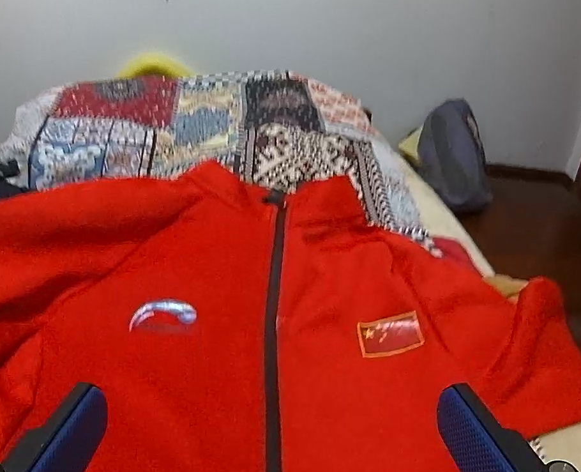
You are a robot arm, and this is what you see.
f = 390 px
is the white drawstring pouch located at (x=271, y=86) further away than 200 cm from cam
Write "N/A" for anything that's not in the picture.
N/A

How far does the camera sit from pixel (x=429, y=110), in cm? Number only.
158.2

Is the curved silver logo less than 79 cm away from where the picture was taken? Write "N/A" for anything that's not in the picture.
Yes.

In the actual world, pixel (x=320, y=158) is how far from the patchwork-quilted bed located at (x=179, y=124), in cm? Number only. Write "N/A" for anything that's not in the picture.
28.5

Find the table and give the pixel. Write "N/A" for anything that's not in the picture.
N/A

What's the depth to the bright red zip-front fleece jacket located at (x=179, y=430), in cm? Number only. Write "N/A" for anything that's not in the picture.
23.2

